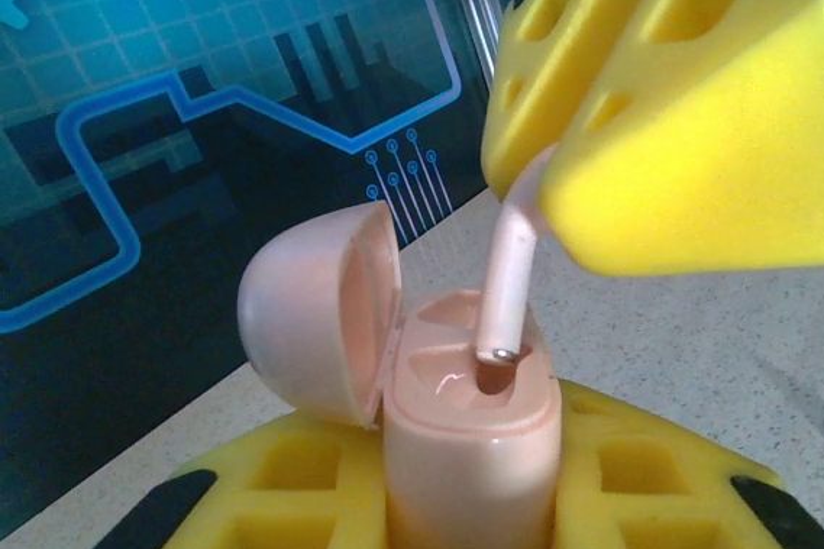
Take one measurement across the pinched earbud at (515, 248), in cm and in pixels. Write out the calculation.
Physical span ≈ 2.5 cm
Opposite edges: (492, 363), (533, 160)
Apparent span = √((533 - 492)² + (363 - 160)²) = 207 px
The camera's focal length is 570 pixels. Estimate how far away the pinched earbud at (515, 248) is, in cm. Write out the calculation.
Distance = focal length × physical span / apparent span = 570 × 2.5 / 207 = 6.9 cm
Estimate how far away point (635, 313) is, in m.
0.444
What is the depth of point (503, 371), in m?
0.068
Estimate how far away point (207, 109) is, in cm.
56.7
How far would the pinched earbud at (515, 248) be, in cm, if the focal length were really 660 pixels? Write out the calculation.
Distance = focal length × physical span / apparent span = 660 × 2.5 / 207 = 8.0 cm
